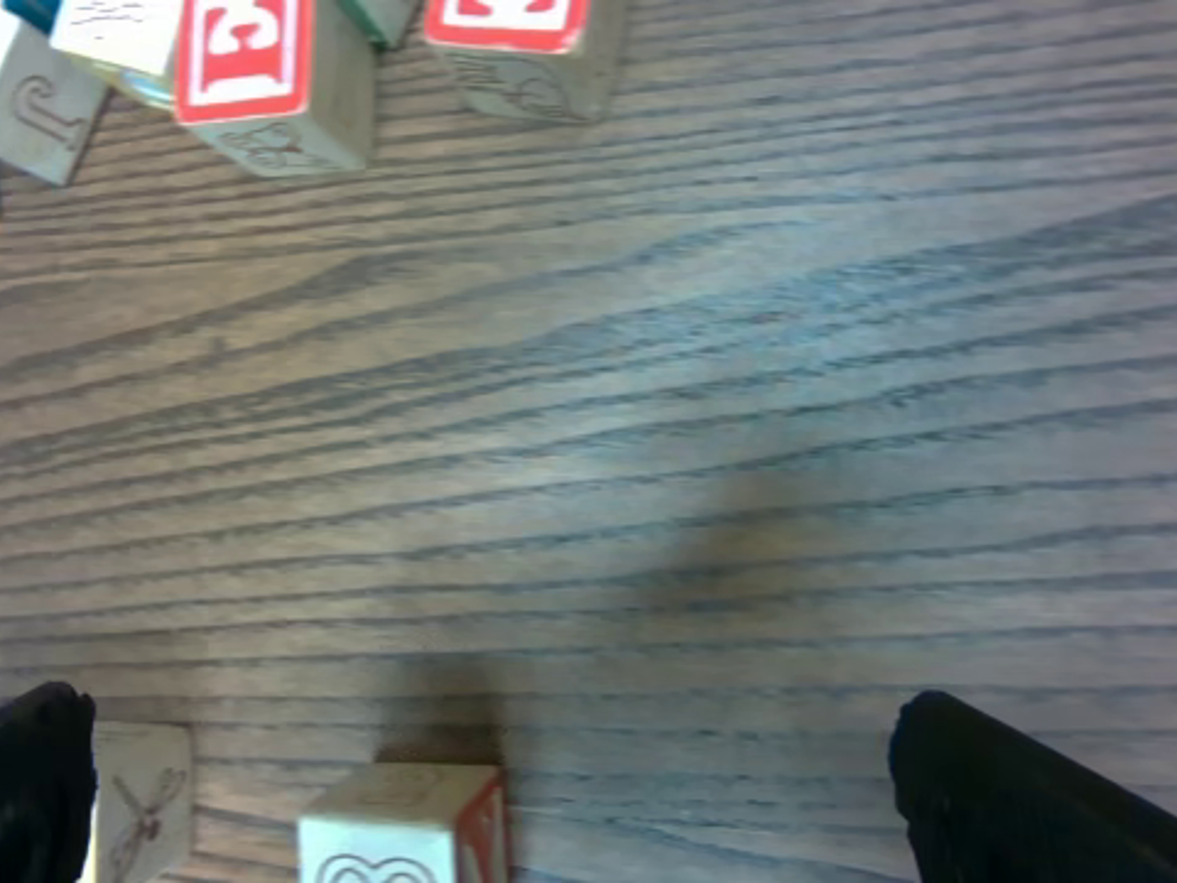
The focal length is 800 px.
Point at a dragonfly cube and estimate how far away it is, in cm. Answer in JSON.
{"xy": [405, 825], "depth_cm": 13.8}
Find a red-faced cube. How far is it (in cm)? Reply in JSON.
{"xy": [273, 96], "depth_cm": 15.3}
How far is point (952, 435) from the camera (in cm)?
14.7
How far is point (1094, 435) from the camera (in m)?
0.141
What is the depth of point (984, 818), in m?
0.081
